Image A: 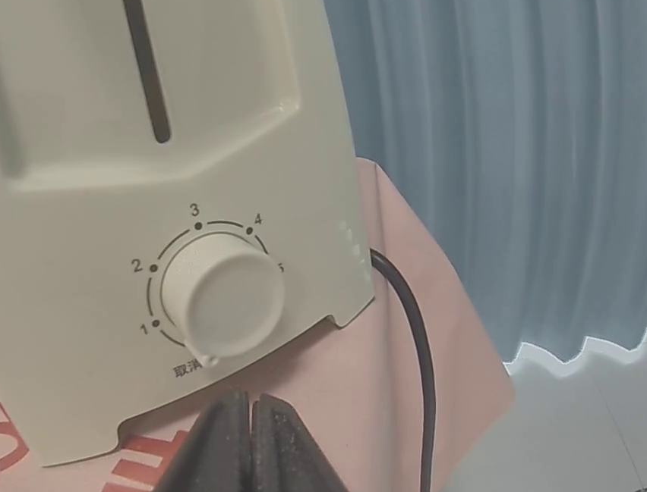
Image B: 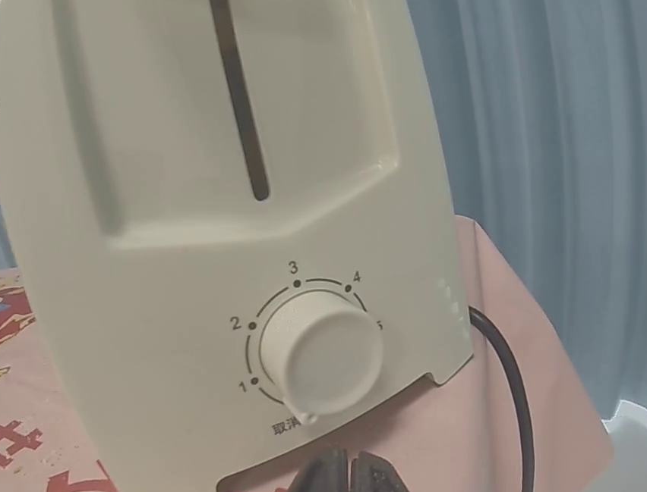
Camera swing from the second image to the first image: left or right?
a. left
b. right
b
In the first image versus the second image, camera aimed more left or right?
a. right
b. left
a
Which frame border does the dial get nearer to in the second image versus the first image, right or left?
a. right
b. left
a
